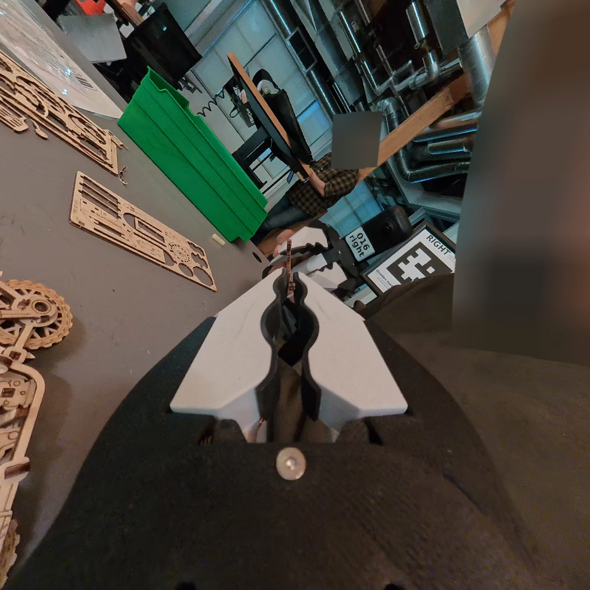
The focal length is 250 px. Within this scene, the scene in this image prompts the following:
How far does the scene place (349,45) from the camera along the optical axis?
3.569 metres

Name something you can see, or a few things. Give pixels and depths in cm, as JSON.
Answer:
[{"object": "green bin", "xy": [191, 159], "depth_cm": 44.0}]

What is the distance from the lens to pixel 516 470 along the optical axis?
0.190m

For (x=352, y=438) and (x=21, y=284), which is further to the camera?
(x=21, y=284)

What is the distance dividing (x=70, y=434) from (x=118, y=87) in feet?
12.362

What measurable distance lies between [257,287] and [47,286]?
149 millimetres

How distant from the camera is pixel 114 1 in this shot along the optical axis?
195.5 cm

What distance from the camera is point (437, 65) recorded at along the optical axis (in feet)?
7.568

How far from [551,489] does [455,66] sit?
130.78 inches

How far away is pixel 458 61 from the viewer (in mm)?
2217

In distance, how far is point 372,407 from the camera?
0.065m

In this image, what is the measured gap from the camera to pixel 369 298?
280.3 cm

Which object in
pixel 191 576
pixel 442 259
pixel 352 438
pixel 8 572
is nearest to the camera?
pixel 191 576

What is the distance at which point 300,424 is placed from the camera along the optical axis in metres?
0.262

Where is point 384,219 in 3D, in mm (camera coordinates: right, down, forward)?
(109, -92, 301)

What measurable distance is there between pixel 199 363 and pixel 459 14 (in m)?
2.982

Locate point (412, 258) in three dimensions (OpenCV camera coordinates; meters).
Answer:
(0.421, -0.130, 0.886)

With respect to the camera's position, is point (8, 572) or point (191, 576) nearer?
point (191, 576)
